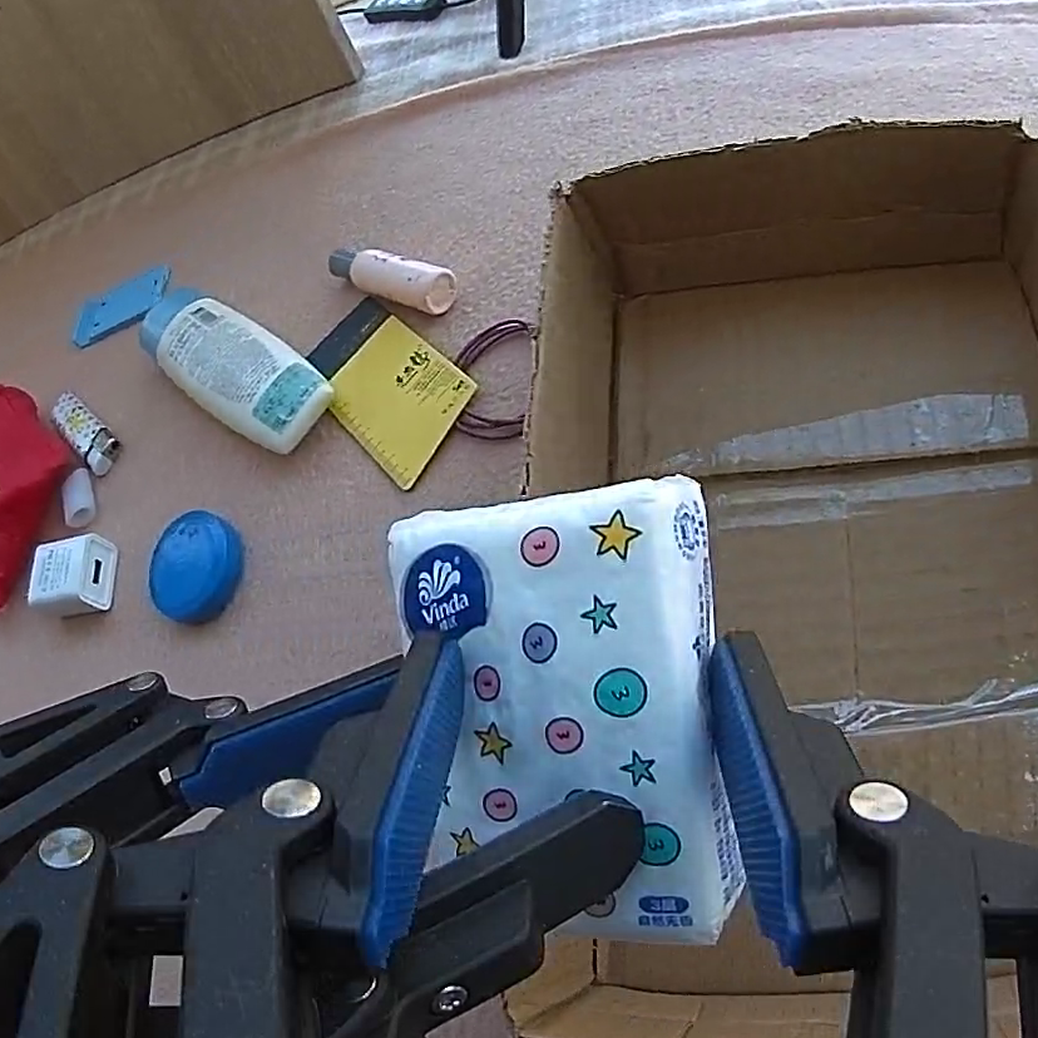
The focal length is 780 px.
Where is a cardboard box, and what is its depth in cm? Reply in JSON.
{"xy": [888, 339], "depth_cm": 25.3}
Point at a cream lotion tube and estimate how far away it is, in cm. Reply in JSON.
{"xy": [218, 356], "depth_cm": 32.7}
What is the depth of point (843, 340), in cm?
25.8
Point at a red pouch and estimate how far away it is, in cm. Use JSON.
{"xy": [10, 469], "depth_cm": 33.9}
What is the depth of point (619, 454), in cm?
26.5
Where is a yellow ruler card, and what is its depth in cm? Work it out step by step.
Location: (400, 395)
Edges: (351, 431), (426, 342)
Apparent size = √((426 − 351)² + (431 − 342)²) = 116 px
Physical size ≈ 4.9 cm
Depth = focal length × physical size / apparent size = 780 × 4.9 / 116 = 32.9 cm
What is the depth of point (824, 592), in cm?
22.6
